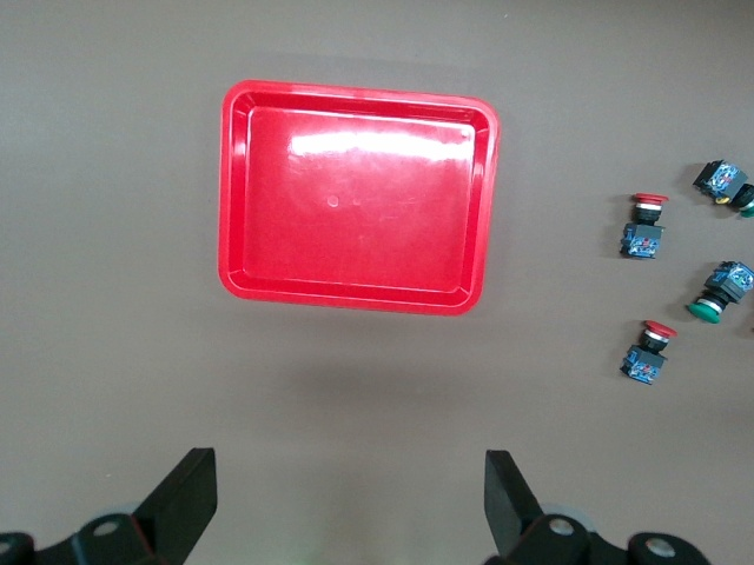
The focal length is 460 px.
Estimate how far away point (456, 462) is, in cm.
64.0
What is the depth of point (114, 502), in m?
0.658
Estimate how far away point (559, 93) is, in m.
0.559
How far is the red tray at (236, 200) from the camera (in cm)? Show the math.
True span ≈ 33.0 cm
Edges: (221, 187), (490, 209)
Apparent span = sqrt((490 - 221)^2 + (209 - 187)^2) = 270 px
Depth = focal length * true span / apparent span = 460 * 33.0 / 270 = 56.2 cm
